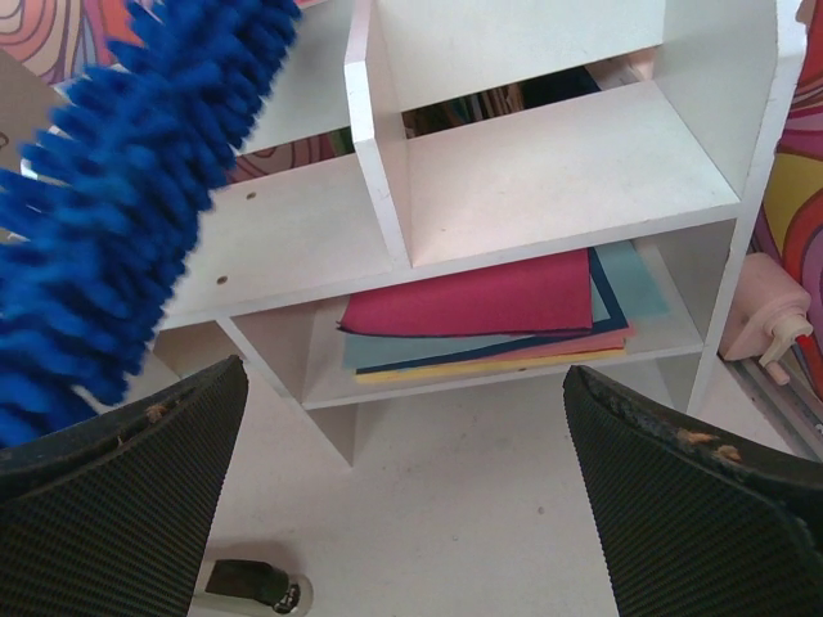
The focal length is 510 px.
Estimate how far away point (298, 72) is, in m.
0.348
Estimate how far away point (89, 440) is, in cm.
8.6
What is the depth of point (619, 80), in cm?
40.3
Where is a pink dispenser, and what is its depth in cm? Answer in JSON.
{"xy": [769, 305], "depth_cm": 43.3}
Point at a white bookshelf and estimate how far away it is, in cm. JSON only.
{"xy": [659, 161], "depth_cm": 30.6}
